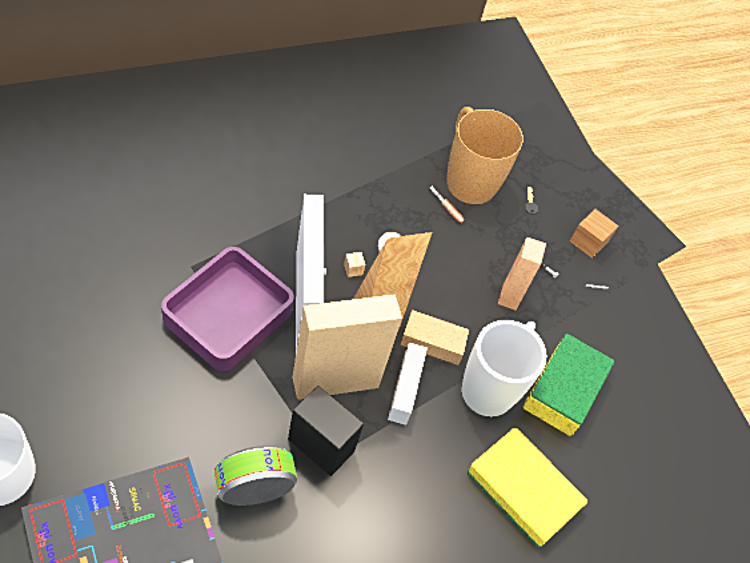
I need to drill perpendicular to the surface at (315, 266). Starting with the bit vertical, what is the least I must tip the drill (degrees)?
0
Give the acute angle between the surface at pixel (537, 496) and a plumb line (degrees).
90
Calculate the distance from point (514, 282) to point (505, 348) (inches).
4
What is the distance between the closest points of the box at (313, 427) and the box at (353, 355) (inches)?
1
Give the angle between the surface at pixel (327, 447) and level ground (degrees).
89
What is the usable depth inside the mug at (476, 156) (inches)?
4
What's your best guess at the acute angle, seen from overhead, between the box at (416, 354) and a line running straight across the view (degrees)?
76
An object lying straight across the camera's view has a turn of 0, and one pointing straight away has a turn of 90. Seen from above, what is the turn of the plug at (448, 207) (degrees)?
53
